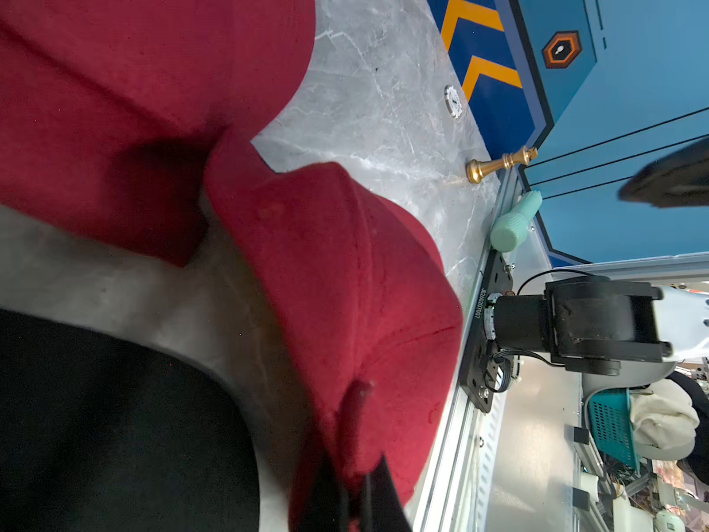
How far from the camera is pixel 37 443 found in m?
0.097

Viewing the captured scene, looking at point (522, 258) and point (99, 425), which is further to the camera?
point (522, 258)

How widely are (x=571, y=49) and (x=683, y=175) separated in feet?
1.549

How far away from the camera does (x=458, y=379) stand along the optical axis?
0.329m

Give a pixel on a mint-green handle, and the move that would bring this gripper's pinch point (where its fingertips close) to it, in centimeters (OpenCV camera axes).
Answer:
[513,221], offset (21.8, -10.7, 31.1)

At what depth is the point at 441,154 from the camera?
0.356m

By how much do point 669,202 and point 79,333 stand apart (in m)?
0.210

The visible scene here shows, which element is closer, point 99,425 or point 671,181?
point 671,181

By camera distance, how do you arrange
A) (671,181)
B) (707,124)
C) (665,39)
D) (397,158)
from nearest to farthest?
(671,181)
(397,158)
(665,39)
(707,124)

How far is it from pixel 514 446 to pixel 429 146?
39.5 centimetres

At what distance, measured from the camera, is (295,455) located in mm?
180

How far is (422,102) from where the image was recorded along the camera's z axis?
0.337m

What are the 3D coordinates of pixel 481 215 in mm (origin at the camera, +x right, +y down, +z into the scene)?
(182, -68, 424)

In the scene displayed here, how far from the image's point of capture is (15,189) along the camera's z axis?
0.331 ft

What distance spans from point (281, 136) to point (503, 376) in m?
0.387

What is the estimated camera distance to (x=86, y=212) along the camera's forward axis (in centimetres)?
11.6

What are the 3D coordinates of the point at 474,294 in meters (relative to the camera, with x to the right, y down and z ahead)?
(0.152, 0.034, 0.378)

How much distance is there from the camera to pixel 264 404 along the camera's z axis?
16.9 centimetres
